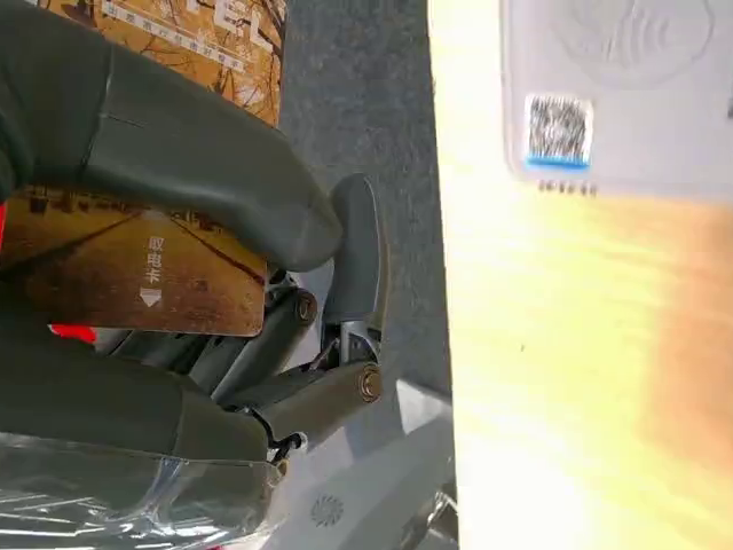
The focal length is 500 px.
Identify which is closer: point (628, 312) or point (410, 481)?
point (628, 312)

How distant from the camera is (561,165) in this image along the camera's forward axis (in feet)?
0.588

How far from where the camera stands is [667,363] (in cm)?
22.8

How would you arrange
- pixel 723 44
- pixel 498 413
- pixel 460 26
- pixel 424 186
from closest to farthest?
pixel 723 44
pixel 460 26
pixel 498 413
pixel 424 186

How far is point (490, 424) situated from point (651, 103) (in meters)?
0.228

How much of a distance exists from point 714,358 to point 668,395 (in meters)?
0.032

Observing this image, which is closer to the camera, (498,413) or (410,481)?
(498,413)

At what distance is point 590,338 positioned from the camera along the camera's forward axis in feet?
0.808

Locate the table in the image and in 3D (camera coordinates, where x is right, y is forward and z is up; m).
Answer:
(596, 377), at (0.115, 0.256, -0.052)

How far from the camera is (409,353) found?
1708mm

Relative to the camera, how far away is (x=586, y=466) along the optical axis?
0.964ft

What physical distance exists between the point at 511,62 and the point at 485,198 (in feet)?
0.260

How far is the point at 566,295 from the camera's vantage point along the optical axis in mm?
242

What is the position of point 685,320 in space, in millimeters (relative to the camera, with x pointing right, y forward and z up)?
(132, 213, -19)

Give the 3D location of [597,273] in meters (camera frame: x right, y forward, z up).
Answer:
(0.102, 0.226, 0.001)

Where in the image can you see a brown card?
(136,269)

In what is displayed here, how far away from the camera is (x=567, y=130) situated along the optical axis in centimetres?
17.2

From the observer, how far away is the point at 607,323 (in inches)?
9.29

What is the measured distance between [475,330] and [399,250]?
120.2 centimetres
